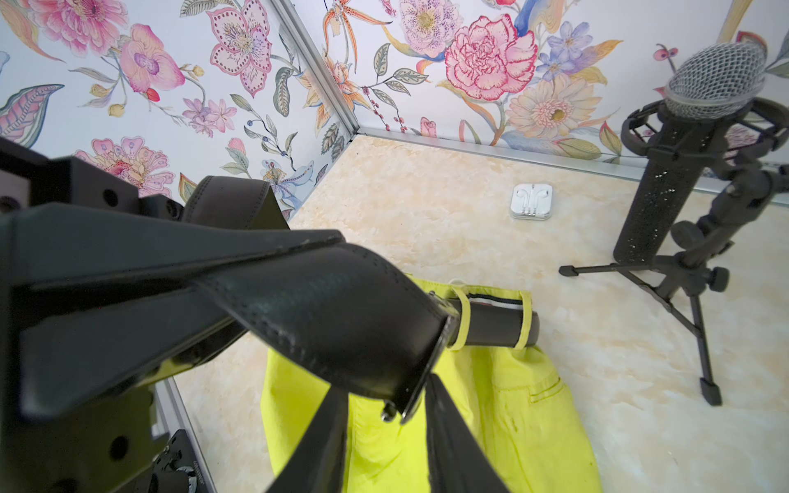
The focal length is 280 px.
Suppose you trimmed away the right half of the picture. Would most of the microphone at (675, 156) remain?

no

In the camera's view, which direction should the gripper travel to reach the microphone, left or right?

right

